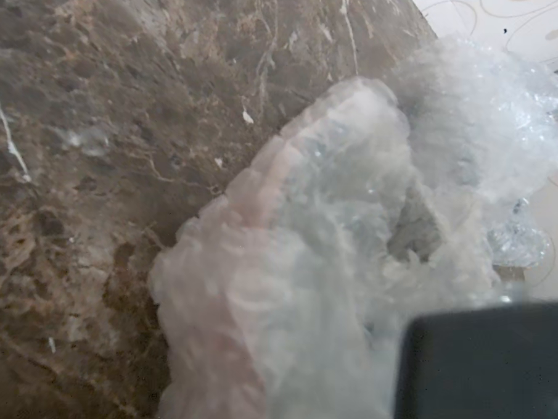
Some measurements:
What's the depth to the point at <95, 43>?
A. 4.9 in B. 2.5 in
A
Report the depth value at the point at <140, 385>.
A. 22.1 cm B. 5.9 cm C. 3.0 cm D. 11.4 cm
D
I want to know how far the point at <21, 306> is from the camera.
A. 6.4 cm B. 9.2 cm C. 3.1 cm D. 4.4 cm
B
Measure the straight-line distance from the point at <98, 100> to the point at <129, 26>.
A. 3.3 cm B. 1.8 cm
A
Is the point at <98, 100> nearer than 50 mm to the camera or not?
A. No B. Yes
A
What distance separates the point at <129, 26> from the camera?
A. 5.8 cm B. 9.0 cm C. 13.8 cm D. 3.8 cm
C
